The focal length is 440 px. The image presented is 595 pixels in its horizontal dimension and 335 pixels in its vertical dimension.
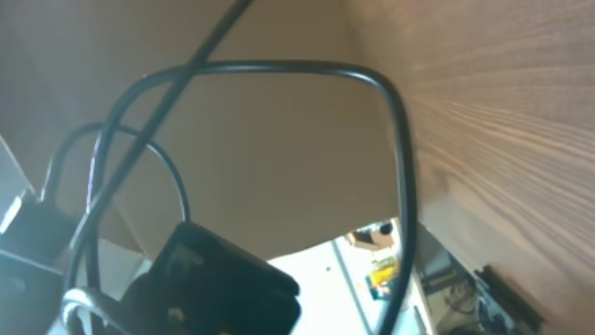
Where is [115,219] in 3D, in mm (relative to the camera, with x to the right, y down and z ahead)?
(-389, 112, 974)

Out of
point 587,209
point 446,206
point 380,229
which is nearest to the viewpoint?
point 587,209

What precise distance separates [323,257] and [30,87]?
76.47 inches

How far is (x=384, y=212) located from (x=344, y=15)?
1.361ft

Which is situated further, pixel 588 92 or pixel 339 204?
pixel 339 204

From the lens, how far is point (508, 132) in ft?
1.191

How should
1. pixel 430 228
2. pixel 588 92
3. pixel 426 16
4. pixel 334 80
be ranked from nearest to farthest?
pixel 588 92 → pixel 426 16 → pixel 430 228 → pixel 334 80

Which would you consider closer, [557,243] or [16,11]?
[557,243]

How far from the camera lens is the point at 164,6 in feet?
2.831

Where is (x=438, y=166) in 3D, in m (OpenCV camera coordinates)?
(0.201, -0.002, 0.611)

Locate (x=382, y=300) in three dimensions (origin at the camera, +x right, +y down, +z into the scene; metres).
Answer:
(0.517, 0.800, 2.579)

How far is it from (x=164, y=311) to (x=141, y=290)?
0.47 inches

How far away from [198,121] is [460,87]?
1.966 ft

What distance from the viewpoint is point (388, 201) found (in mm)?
947

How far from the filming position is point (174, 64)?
88.6 cm

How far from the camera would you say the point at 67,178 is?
936 mm

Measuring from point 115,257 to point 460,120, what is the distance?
0.361m

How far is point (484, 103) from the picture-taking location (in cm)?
38.9

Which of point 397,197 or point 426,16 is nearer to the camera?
point 426,16

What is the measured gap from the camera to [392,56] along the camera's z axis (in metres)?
0.636

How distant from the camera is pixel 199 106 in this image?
35.58 inches

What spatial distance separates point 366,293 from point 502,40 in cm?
244.6

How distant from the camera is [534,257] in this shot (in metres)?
0.400
